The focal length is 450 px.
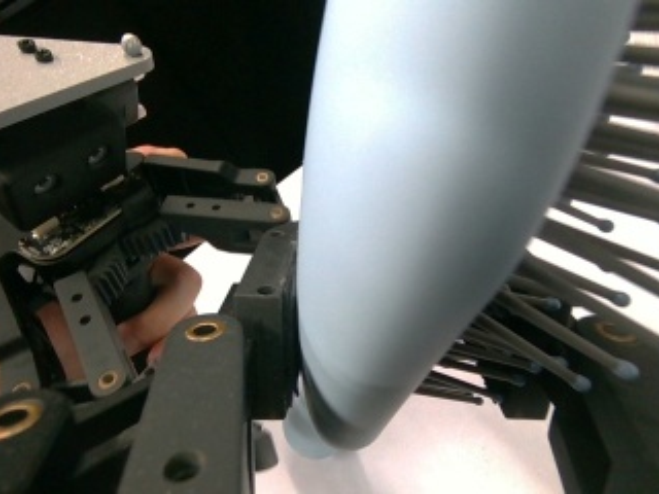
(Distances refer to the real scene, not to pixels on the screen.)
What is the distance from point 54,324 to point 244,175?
0.277 feet

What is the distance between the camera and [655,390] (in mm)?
59

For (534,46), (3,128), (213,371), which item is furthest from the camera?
(3,128)

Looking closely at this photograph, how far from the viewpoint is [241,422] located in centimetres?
5.7

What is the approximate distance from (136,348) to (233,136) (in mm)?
956

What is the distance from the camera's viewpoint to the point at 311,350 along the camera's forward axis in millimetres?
76

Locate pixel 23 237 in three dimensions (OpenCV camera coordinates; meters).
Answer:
(-0.101, -0.003, 0.151)

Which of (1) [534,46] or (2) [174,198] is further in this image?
(2) [174,198]

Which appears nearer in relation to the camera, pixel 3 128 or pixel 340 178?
pixel 340 178

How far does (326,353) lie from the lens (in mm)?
73

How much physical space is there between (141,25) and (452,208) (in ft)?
3.452

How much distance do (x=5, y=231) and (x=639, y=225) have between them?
268 millimetres

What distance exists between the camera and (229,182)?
17.7cm

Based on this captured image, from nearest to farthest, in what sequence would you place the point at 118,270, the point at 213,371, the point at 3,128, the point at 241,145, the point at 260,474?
the point at 213,371 → the point at 3,128 → the point at 118,270 → the point at 260,474 → the point at 241,145

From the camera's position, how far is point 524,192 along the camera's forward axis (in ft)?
0.152

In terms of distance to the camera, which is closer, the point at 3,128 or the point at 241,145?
the point at 3,128

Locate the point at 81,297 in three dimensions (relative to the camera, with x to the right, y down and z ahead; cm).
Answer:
(-7.7, 1.6, 14.1)

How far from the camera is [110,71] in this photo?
0.455 ft

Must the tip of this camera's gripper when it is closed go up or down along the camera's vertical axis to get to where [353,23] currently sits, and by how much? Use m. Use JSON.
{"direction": "up", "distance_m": 0.029}

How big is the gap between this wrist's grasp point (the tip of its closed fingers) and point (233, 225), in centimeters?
7.3

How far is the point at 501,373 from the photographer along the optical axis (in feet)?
0.267

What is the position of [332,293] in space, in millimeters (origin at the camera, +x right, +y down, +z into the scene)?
(1, 7, 64)

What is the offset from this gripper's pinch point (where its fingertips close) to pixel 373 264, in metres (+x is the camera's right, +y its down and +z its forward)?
(-0.008, -0.004, -0.056)

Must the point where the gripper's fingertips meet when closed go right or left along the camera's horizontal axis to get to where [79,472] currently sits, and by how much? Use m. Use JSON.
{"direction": "left", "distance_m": 0.047}

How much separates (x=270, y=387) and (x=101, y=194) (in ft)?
0.398

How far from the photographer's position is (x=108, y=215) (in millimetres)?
160

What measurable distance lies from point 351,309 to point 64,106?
5.31 inches
